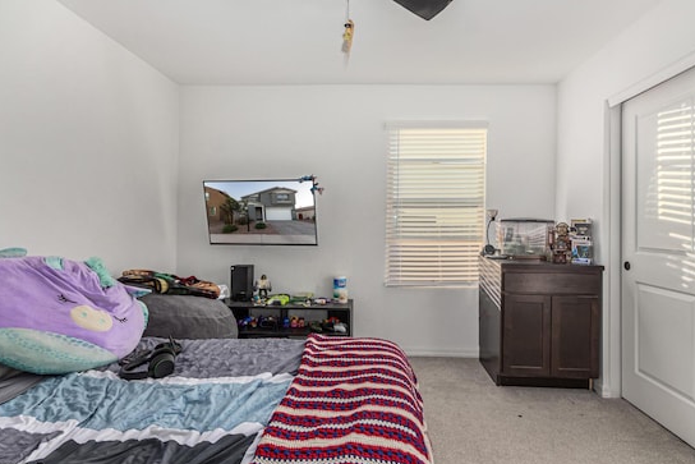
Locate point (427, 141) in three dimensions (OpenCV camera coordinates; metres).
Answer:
(0.77, -0.88, 3.97)

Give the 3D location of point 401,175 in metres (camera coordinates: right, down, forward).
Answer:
(0.53, -0.54, 4.00)

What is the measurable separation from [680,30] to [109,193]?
12.5ft

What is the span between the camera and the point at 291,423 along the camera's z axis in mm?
1254

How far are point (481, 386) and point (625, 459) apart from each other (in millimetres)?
1099

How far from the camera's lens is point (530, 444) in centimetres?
239

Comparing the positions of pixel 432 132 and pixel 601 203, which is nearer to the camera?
pixel 601 203

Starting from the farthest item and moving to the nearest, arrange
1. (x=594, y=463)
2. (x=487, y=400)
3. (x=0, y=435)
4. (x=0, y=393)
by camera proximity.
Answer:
(x=487, y=400), (x=594, y=463), (x=0, y=393), (x=0, y=435)

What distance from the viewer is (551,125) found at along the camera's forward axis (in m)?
3.89

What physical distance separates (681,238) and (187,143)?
4072 millimetres

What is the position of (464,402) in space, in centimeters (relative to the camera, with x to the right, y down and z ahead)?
(83, 120, 296)

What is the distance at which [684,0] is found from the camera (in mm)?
2203

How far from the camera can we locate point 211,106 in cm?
414

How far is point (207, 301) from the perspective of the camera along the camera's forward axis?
10.3 ft

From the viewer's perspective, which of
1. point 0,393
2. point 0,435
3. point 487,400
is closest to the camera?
point 0,435

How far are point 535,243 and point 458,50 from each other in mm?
1673

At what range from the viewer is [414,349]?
4.00 m

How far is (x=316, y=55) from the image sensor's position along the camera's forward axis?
332 cm

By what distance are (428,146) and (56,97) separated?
2898mm

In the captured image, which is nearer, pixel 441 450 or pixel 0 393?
pixel 0 393

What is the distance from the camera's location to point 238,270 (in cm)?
388

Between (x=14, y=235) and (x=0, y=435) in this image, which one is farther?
(x=14, y=235)

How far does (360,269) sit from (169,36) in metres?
2.48
